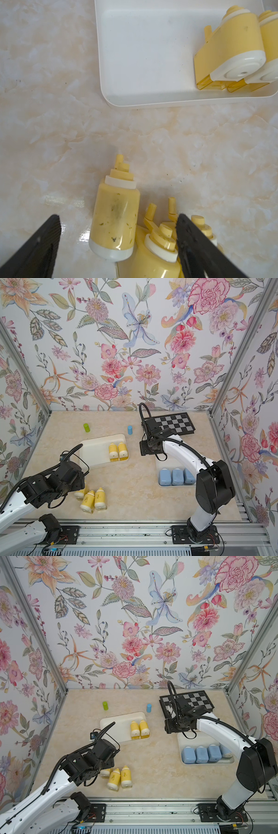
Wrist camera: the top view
Tell me how to nudge the arm so it's aiming right at the targeted sharpener @ column 113, row 228. [centimetres] Count right and up as positive.
(-0.5, -5.1)
how far ahead of the gripper tips is the targeted sharpener @ column 113, row 228 along its axis
[centimetres]
3.1
